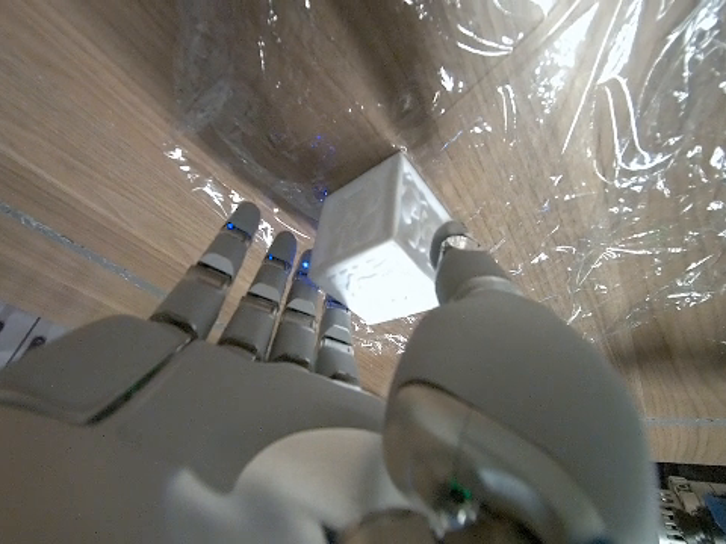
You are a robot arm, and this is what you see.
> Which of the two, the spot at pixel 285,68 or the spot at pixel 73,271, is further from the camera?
For the spot at pixel 285,68 versus the spot at pixel 73,271, the deeper object is the spot at pixel 73,271.
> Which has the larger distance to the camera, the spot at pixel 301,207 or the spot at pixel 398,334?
In this photo, of the spot at pixel 301,207 and the spot at pixel 398,334, the more distant one is the spot at pixel 398,334.
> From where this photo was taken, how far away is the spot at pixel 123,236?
The spot at pixel 123,236 sits 10.2 inches from the camera.
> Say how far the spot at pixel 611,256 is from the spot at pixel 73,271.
The spot at pixel 73,271 lies at a distance from the spot at pixel 611,256 of about 17.6 inches.
